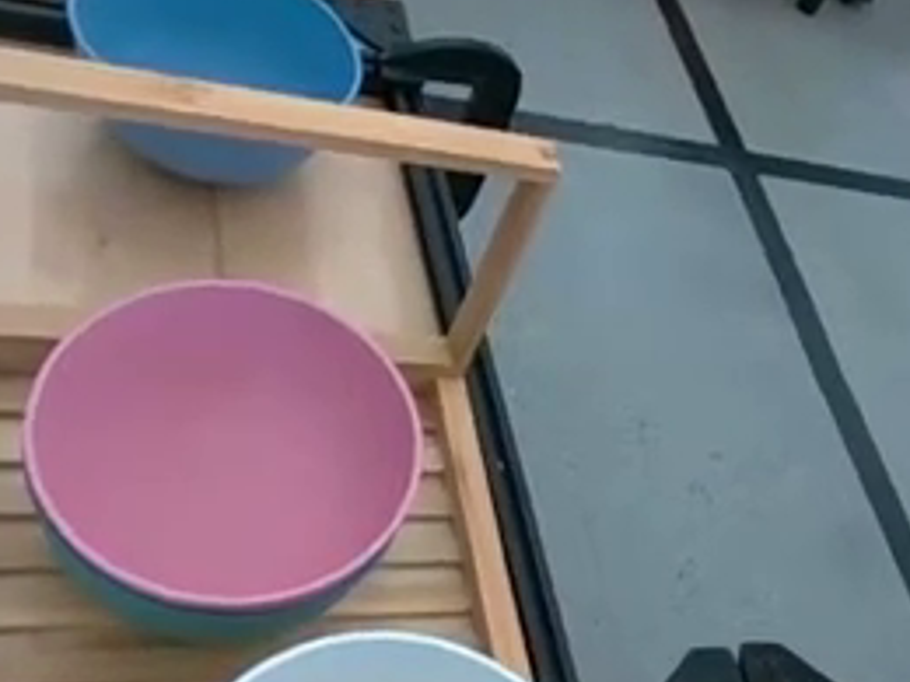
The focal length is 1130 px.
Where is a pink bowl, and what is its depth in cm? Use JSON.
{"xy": [218, 424], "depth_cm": 48.7}
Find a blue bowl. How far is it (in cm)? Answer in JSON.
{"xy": [180, 12], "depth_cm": 63.8}
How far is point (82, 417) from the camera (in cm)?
44.9
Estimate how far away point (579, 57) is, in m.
2.370
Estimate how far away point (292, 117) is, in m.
0.449
